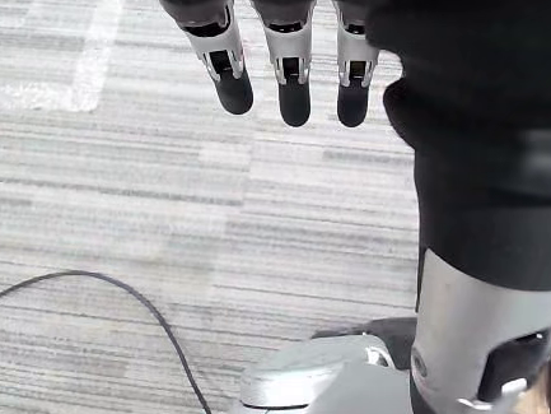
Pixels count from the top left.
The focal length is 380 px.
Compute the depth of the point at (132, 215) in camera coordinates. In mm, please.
583 mm
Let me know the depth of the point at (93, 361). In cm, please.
53.3 cm
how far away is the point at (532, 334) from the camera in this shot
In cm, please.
6.6 cm
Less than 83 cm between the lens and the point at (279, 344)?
yes
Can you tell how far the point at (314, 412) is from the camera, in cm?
17.5 cm
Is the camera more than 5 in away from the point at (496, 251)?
no
